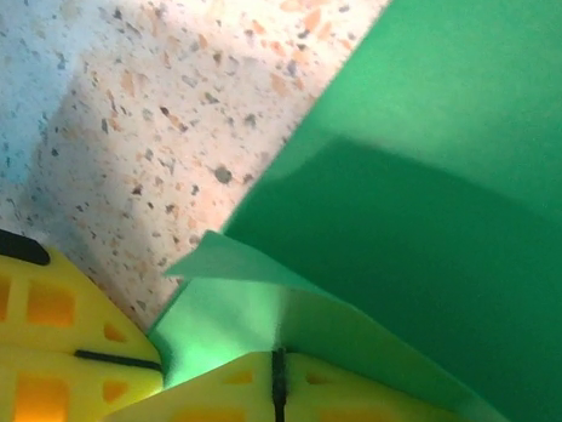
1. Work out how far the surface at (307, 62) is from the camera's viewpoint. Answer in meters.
about 0.075 m
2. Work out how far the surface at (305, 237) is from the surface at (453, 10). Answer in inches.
about 1.6 in
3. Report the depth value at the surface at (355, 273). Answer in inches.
about 3.1 in
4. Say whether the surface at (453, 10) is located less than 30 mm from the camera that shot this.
no
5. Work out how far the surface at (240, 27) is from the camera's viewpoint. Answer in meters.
about 0.078 m
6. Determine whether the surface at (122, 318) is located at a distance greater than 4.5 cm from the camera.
yes
